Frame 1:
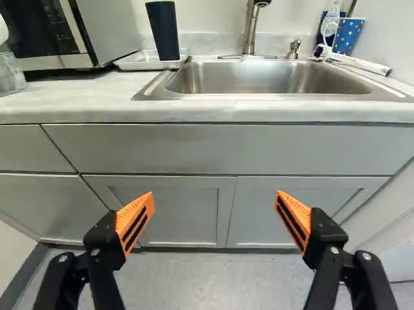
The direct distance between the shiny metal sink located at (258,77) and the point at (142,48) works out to 0.546 m.
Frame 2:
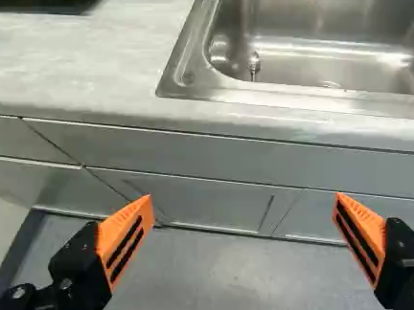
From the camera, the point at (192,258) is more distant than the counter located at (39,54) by 0.548 m.
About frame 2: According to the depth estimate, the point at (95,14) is 0.428 m from the camera.
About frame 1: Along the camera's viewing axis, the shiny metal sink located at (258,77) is 0.666 m out.
